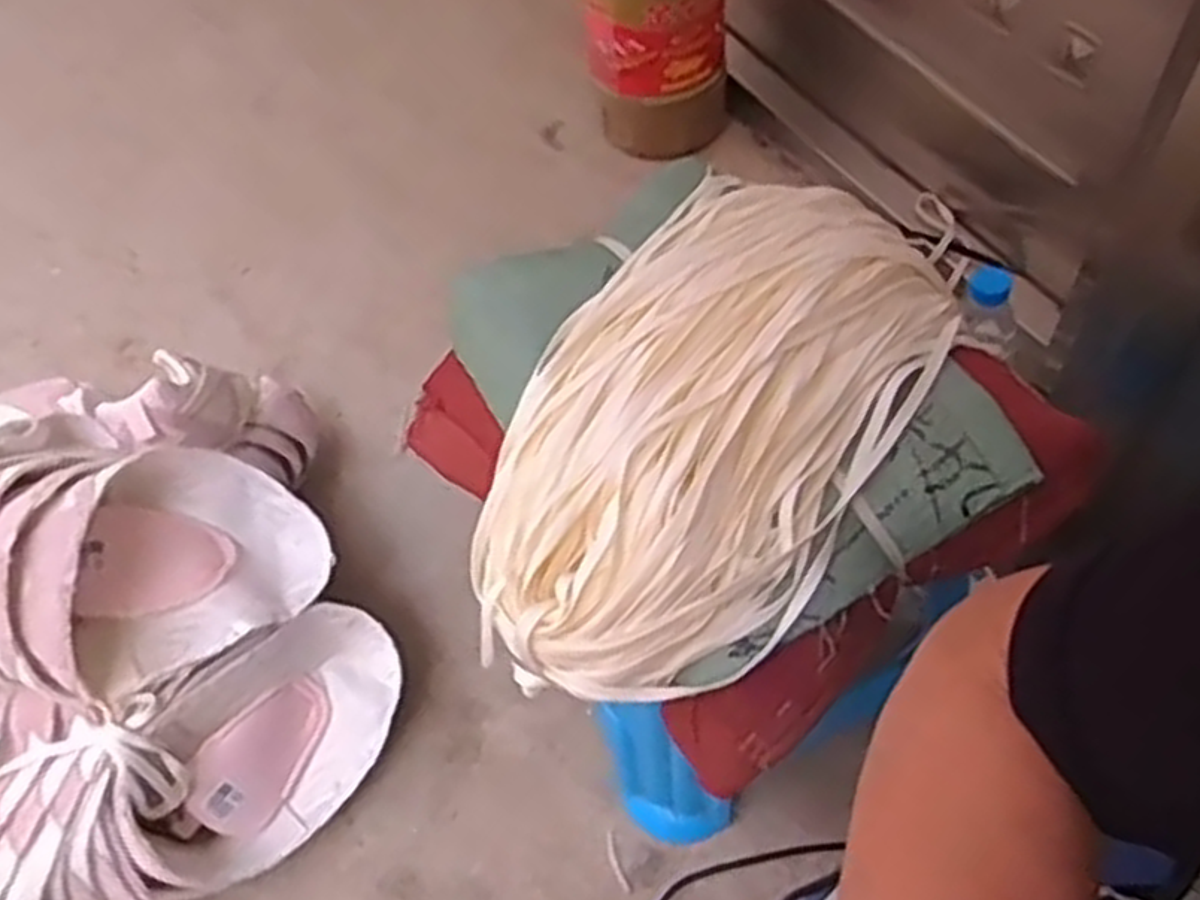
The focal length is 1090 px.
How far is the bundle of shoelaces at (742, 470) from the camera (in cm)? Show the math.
Endpoints: (822, 185), (534, 693)
Physical size ≈ 36.3 cm
Size in pixels = sqrt((822 - 534)^2 + (693 - 185)^2) = 584 px
Depth = focal length * physical size / size in pixels = 1090 * 36.3 / 584 = 67.8 cm
